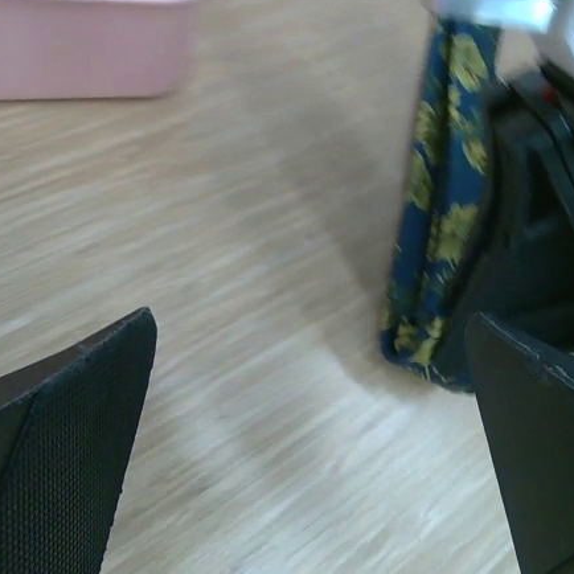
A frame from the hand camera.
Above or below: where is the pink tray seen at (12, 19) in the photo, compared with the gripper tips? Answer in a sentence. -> The pink tray seen at (12, 19) appears above the gripper tips in the photo.
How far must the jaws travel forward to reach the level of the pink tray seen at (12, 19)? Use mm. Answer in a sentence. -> Moving straight along its axis, the tool tip reaches the level of the pink tray after 128 mm.
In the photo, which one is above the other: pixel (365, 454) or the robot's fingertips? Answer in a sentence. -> In the photo, the robot's fingertips are above pixel (365, 454).
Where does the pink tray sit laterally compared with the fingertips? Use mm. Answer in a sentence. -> Measured sideways from the fingers, the position of the pink tray is 123 mm to the left.
